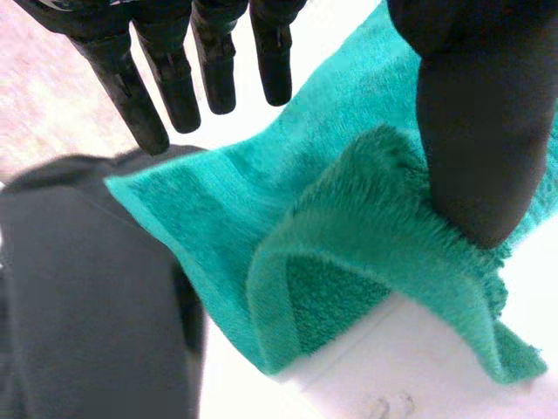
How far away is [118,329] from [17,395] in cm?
4.7

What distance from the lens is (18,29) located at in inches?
18.11

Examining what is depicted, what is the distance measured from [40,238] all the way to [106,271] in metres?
0.040

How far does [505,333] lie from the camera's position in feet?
0.399

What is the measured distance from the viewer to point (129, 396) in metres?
0.157

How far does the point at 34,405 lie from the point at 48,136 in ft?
1.658

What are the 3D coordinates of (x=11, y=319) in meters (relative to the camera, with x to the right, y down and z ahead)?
(-0.128, 0.051, 0.161)

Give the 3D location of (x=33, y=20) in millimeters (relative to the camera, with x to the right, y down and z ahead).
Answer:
(-336, -262, 463)

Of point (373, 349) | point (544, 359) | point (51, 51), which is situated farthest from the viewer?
point (51, 51)

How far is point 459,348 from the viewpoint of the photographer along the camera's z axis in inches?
5.09

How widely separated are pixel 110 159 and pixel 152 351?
0.624 feet

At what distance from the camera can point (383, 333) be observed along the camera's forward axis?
0.149 meters

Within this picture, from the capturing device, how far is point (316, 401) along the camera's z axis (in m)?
0.148

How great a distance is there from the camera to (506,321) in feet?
0.415

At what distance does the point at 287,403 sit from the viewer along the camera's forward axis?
15.5 centimetres

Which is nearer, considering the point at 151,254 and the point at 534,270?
the point at 534,270

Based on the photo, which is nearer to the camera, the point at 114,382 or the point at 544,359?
the point at 544,359

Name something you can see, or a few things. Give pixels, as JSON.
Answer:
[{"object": "towel", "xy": [349, 227]}]
